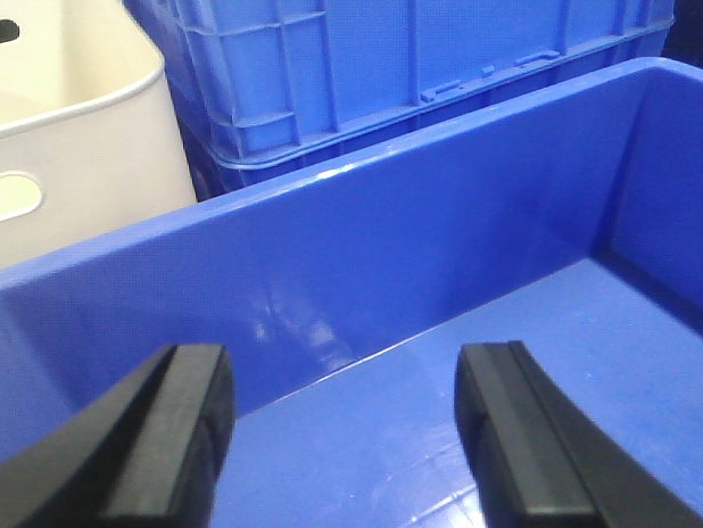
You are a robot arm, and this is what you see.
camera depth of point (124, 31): 41.4 cm
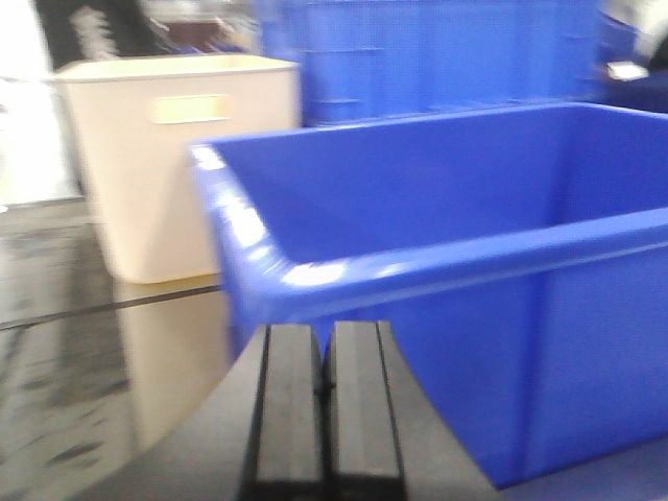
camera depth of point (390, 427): 7.9 cm
